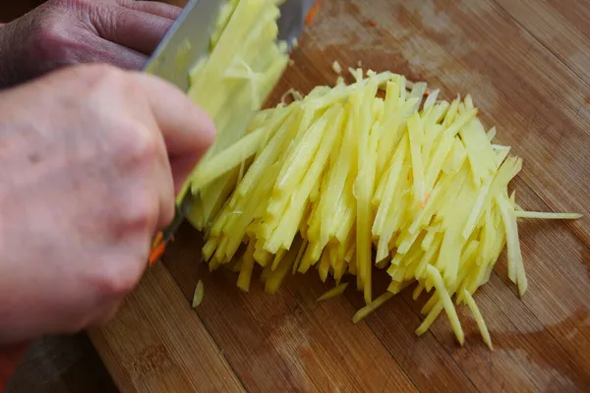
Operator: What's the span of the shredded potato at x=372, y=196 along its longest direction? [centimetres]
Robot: That's around 19.0 centimetres.
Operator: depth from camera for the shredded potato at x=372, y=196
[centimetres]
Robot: It's about 44.5 centimetres away.
